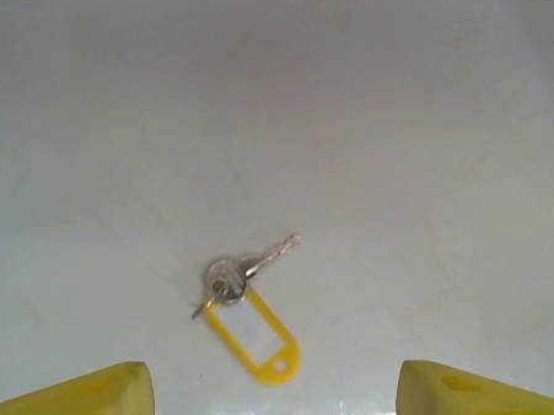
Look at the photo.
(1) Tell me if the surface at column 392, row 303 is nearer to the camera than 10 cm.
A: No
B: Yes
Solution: A: No
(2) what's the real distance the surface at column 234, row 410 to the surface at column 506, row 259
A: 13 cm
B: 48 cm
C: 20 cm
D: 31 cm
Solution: A: 13 cm
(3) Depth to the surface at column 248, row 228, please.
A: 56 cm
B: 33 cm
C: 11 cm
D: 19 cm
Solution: D: 19 cm
